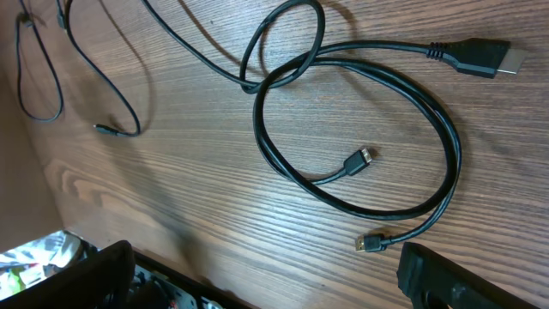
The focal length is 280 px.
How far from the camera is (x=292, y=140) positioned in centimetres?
27.9

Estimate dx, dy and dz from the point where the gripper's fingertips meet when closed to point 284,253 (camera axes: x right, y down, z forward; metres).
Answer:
(0.016, 0.085, 0.240)

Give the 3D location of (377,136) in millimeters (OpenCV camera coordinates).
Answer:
(87, -15, 230)

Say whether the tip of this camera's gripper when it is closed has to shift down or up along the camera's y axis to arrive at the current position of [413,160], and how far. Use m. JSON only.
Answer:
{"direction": "up", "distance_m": 0.029}

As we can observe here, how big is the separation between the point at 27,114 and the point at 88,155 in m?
0.30

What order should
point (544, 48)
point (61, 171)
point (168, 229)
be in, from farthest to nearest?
point (61, 171) → point (168, 229) → point (544, 48)

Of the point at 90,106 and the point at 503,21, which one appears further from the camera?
the point at 90,106

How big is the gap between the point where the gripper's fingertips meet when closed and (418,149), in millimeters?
170

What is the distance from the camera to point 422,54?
0.639ft

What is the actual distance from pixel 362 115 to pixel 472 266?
0.15 meters

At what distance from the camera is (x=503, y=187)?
0.19m

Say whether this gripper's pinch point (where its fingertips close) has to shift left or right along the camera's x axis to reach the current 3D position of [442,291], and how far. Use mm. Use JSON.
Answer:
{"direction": "right", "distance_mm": 46}

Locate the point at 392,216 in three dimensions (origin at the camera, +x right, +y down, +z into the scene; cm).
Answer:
(6.7, 3.5, 15.3)

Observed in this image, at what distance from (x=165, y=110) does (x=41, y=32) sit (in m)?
0.36

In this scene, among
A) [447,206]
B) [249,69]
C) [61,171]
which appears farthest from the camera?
[61,171]

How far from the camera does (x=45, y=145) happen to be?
71.1 centimetres

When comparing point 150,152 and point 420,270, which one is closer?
point 420,270

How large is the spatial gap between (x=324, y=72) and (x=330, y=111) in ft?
0.11

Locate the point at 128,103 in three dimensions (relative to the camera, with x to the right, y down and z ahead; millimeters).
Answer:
(-220, -78, 425)

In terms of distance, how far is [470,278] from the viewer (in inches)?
2.68

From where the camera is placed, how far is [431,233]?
22.9 cm

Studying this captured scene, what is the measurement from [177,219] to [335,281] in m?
0.27

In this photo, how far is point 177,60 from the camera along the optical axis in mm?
336

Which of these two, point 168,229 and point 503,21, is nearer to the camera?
point 503,21

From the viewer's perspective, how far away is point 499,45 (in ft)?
0.53

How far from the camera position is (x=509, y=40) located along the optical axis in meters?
0.17

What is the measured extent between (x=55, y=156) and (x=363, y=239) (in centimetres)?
76.4
